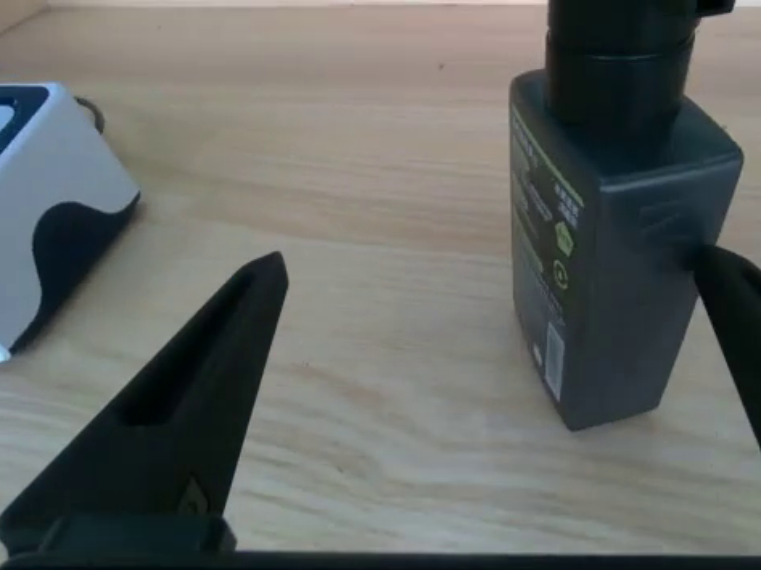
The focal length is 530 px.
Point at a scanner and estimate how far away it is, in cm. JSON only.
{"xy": [15, 210], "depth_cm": 21.0}
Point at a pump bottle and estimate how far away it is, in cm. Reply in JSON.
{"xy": [618, 242], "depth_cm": 10.9}
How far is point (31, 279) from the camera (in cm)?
21.7
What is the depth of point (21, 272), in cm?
21.4
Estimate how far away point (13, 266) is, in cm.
21.0
